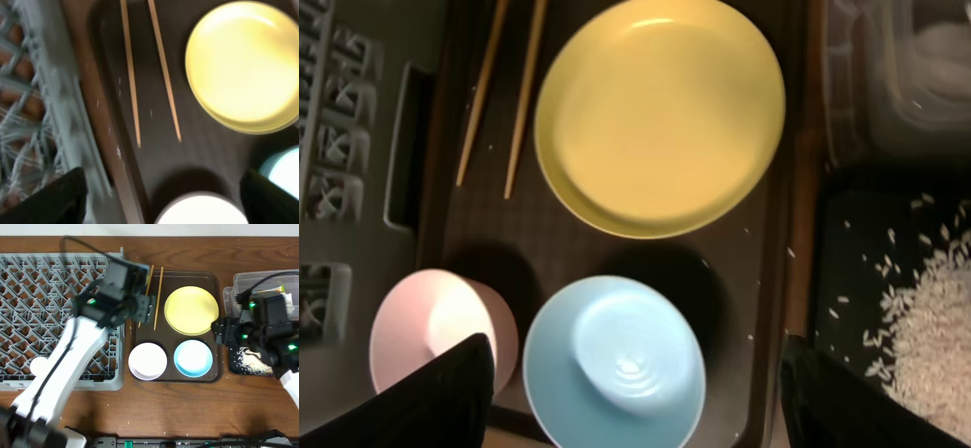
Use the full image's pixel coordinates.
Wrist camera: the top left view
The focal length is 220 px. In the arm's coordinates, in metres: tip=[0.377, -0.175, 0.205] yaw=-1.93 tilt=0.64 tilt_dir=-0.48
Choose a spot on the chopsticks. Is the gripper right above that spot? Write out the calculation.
Chopsticks: pixel (161, 51)
Where the gripper would land: (149, 153)
Offset right in the image ≈ 0.013 m
Offset up in the image ≈ 0.142 m
Image right, in the arm's axes = (cos(yaw), sin(yaw)) = (cos(-1.93), sin(-1.93)) = (-0.352, -0.936)
Image up, in the arm's axes = (-sin(yaw), cos(yaw)) = (0.936, -0.352)
Move = offset right × image right + offset up × image up = 0.013 × (-0.352, -0.936) + 0.142 × (0.936, -0.352) = (0.128, -0.062) m
New position = tip + move = (0.377, -0.175) + (0.128, -0.062) = (0.505, -0.237) m
Distance to move = √(0.128² + (-0.062)²) = 0.142 m
Lined up (within 0.02 m)? 0.142 ≥ 0.02, so no
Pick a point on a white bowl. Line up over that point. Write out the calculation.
White bowl: pixel (201, 211)
Where the gripper would land: (149, 153)
Offset right in the image ≈ 0.068 m
Offset up in the image ≈ -0.073 m
Image right, in the arm's axes = (cos(yaw), sin(yaw)) = (cos(-1.93), sin(-1.93)) = (-0.352, -0.936)
Image up, in the arm's axes = (-sin(yaw), cos(yaw)) = (0.936, -0.352)
Move = offset right × image right + offset up × image up = 0.068 × (-0.352, -0.936) + (-0.073) × (0.936, -0.352) = (-0.092, -0.038) m
New position = tip + move = (0.377, -0.175) + (-0.092, -0.038) = (0.285, -0.213) m
Distance to move = √((-0.092)² + (-0.038)²) = 0.100 m
Lined up to begin with (within 0.02 m)? 0.100 ≥ 0.02, so no
